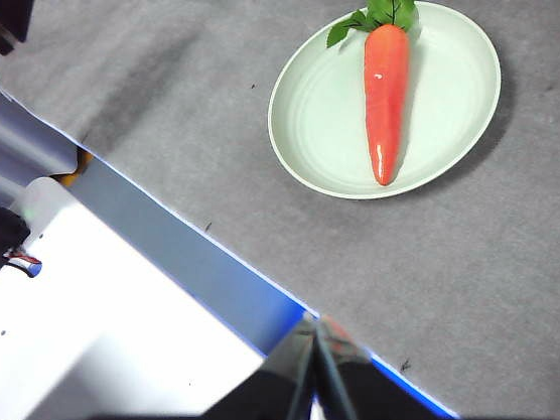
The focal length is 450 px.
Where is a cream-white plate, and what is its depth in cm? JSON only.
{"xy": [315, 110], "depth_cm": 43.3}
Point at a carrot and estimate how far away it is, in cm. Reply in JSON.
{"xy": [387, 19], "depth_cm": 40.1}
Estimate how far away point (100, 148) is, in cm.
50.5
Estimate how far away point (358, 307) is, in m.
0.35
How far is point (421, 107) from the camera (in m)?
0.39
